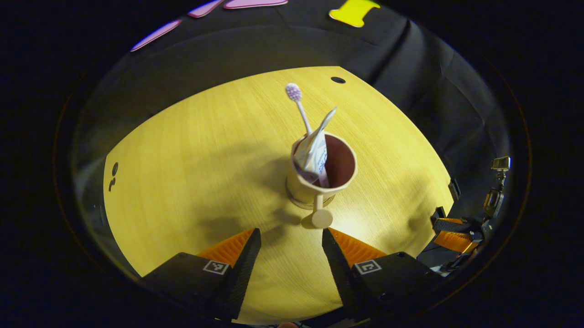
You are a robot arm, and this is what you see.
The camera's distance to the tabletop seen at (191, 150) comes out to 10 in.
The camera's distance to the spot at (236, 198) comes out to 9 in.
The camera's distance to the handled cup seen at (304, 189) comes out to 6 in.
The camera's distance to the spot at (275, 64) comes out to 14 in.
The camera's distance to the spot at (269, 107) comes out to 12 in.
The camera's distance to the spot at (357, 107) comes out to 13 in.
In camera coordinates, the spot at (344, 250) has a depth of 4 in.
The distance from the camera to the spot at (312, 278) is 7 in.
